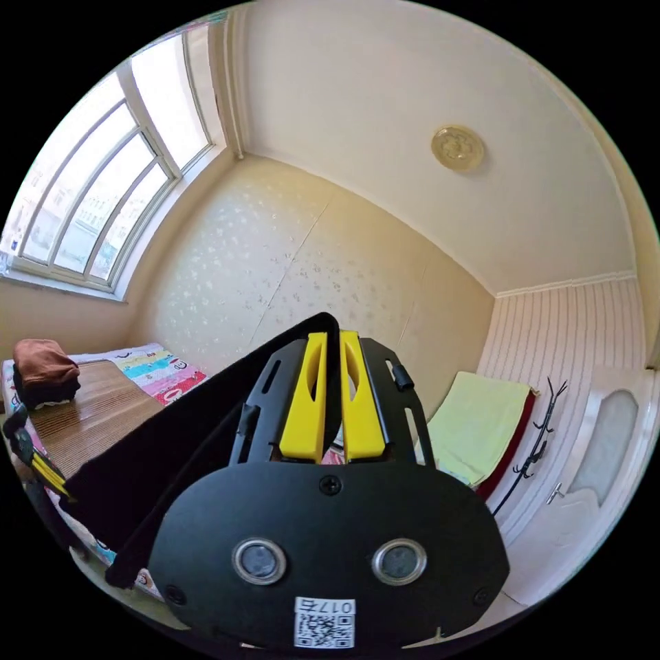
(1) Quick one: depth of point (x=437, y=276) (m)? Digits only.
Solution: 2.1
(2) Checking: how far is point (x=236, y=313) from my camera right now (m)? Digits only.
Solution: 1.8
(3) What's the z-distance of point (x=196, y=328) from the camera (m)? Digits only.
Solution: 1.7
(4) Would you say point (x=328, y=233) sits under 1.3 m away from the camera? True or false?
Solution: false
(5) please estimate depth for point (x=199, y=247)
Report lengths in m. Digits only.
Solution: 1.7
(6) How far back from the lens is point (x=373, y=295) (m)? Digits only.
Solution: 2.0
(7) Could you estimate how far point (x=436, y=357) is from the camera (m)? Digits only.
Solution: 2.1
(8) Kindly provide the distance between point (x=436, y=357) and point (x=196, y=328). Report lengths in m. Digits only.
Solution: 2.7
